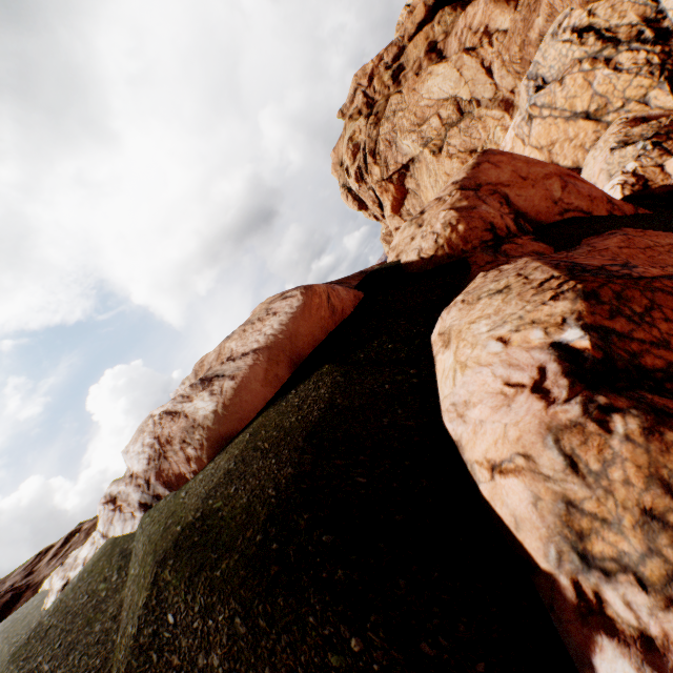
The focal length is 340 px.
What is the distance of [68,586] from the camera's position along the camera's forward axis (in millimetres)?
4629

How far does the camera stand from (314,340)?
21.3 feet

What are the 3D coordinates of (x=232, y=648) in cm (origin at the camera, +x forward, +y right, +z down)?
(274, -84, 254)

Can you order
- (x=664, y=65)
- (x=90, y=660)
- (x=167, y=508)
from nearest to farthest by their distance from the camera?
(x=90, y=660) < (x=167, y=508) < (x=664, y=65)

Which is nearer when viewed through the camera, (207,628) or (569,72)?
(207,628)

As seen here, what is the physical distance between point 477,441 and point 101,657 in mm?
4363

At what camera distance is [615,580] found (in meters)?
2.22

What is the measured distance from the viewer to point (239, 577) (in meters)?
3.10

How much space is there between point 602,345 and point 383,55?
48284mm

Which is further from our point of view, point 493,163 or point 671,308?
point 493,163

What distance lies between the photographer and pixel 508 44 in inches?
1132

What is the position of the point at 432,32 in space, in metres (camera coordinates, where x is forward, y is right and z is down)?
(35.25, 10.08, -31.89)

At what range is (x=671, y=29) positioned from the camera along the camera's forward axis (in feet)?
57.6

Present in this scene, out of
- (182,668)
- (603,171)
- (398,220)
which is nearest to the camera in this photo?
(182,668)

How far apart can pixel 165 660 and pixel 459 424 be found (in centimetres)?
346

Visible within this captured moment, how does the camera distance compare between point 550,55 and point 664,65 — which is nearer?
point 664,65

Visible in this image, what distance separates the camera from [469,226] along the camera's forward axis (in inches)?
286

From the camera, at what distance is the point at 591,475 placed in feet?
7.97

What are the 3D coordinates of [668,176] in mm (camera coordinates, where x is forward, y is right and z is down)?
(12164, 11993, -5797)

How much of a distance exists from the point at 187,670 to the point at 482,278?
576 cm

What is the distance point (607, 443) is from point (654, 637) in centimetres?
110

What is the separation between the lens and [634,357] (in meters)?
2.79

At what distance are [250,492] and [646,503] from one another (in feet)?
11.7
